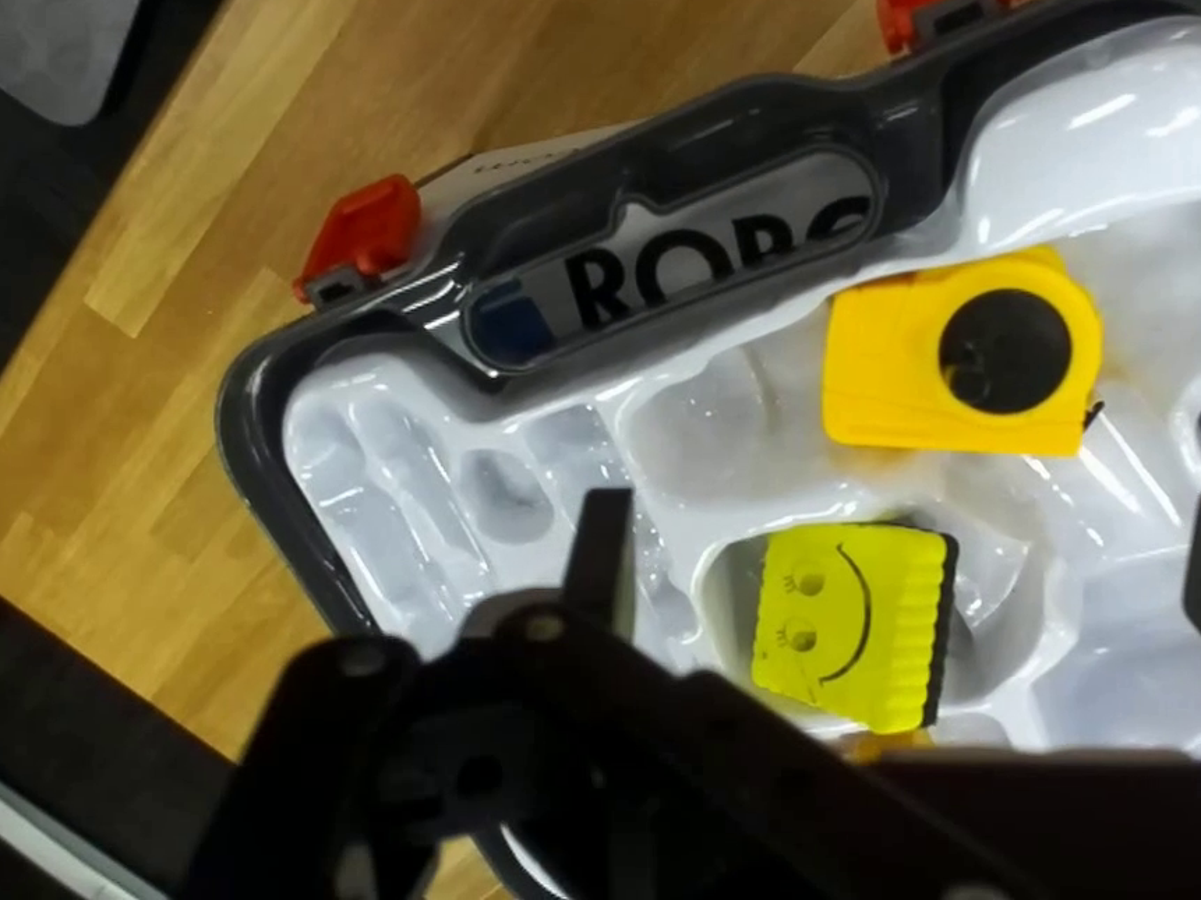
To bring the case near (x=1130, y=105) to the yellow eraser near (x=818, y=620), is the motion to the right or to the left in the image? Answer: Left
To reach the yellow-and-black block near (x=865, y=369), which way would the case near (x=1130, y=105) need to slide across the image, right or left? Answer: Left
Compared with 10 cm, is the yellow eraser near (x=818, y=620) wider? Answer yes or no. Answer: No
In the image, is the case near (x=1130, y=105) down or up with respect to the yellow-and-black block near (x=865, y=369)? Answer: Up
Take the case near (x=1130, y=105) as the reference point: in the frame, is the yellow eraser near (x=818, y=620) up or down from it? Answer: Down
